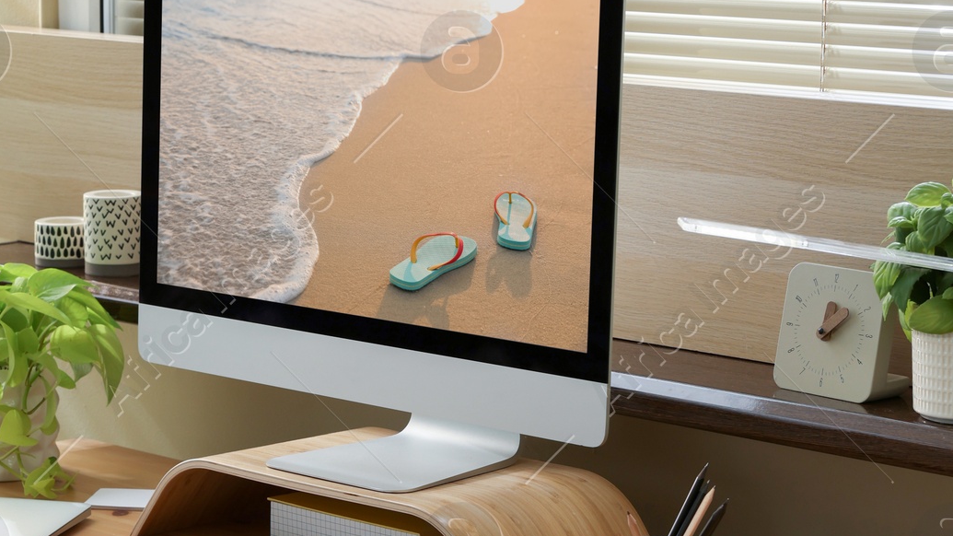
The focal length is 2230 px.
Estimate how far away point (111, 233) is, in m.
2.842
